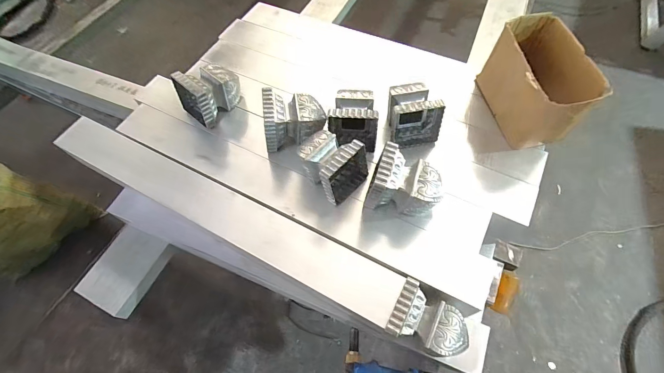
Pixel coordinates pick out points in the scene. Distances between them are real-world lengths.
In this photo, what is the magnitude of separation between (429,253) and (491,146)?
0.316 m

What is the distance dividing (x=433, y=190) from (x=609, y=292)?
1247 mm

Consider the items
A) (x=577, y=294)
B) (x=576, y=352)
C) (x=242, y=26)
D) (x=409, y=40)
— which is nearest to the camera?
(x=242, y=26)

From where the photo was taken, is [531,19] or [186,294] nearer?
[531,19]

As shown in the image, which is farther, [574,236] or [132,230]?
[574,236]

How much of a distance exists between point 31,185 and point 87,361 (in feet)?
2.352

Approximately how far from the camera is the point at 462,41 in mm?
2040

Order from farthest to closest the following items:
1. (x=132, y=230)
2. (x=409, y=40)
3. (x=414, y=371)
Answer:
(x=409, y=40)
(x=132, y=230)
(x=414, y=371)

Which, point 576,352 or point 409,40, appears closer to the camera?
point 576,352

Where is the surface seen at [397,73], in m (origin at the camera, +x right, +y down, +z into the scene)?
(0.191, -0.331, 0.948)

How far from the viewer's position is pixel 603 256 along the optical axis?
1.386 meters

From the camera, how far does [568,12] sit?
86.32 inches

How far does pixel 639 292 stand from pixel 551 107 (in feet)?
3.920

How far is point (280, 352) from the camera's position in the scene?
4.198 feet

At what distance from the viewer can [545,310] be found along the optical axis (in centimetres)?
128.8

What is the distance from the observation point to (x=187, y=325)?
4.312 feet

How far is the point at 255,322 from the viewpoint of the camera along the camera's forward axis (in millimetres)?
1314

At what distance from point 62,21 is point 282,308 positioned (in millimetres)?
2133

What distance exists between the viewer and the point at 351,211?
2.399 ft

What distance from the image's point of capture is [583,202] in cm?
148.4

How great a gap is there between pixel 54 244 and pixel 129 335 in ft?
1.615

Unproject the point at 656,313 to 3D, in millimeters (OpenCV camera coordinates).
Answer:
(1258, 495, 1256)

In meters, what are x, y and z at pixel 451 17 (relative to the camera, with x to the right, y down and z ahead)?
(0.744, -1.059, 2.021)
